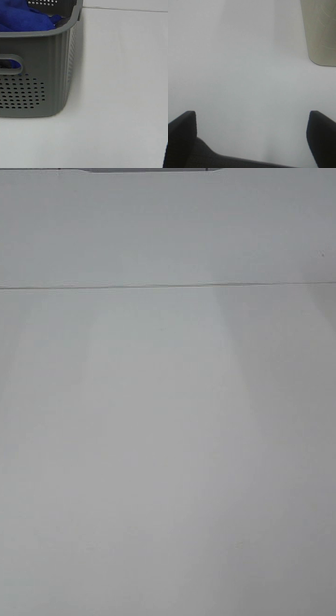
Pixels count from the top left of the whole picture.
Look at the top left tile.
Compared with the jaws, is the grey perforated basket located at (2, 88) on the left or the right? left
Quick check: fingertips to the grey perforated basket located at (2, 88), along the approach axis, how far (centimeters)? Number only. 24.5
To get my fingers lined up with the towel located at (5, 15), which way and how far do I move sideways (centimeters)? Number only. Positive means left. +11.9
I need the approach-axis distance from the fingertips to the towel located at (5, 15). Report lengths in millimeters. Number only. 397
